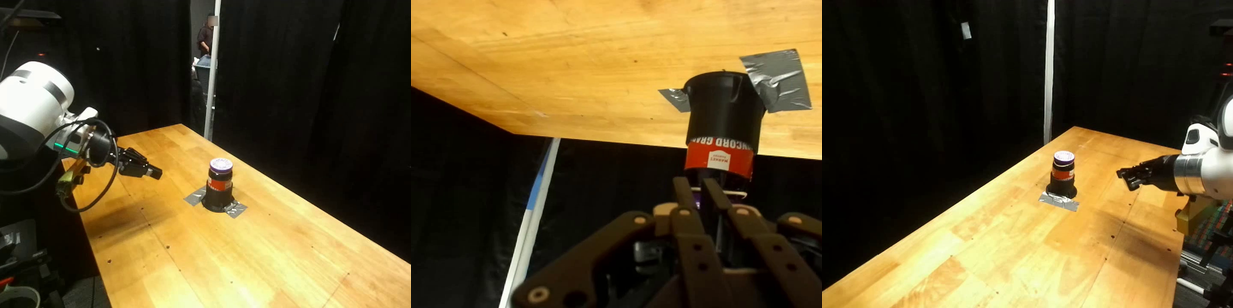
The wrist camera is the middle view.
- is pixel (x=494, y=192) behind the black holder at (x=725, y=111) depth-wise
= Yes.
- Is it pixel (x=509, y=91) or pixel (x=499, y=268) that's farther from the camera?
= pixel (x=499, y=268)
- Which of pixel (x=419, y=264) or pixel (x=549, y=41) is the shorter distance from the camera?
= pixel (x=549, y=41)
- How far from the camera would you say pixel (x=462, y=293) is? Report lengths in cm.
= 80.2
